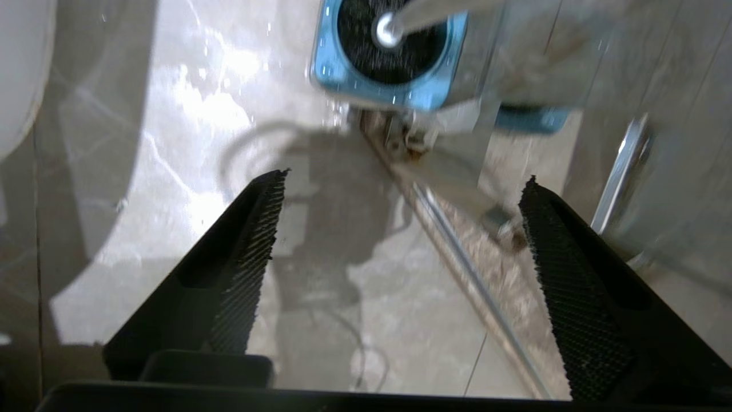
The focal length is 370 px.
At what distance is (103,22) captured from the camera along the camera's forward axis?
36.4 centimetres

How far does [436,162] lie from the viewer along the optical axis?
1.055ft

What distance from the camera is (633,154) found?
0.447ft

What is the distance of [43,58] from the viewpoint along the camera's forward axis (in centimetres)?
35.7

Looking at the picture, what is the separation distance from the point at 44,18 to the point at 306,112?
0.256 metres

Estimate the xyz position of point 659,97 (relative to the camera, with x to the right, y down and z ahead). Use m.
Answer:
(0.393, -0.147, 0.493)

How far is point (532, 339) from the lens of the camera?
549 millimetres

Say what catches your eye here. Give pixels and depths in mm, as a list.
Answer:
- holder [441,86]: 271 mm
- toilet brush [389,29]: 257 mm

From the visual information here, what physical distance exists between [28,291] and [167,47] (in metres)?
0.333

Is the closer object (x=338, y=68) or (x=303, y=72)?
(x=338, y=68)

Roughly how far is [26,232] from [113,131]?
0.513 ft

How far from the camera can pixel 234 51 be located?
1.292 ft

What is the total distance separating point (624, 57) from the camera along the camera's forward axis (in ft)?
1.529

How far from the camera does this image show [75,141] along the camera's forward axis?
1.285 ft

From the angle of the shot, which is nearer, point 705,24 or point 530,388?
point 705,24

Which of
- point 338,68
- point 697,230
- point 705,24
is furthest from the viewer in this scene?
point 697,230

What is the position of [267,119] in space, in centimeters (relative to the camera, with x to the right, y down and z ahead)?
(-11.4, -10.0, 42.1)

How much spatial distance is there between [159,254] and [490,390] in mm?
541
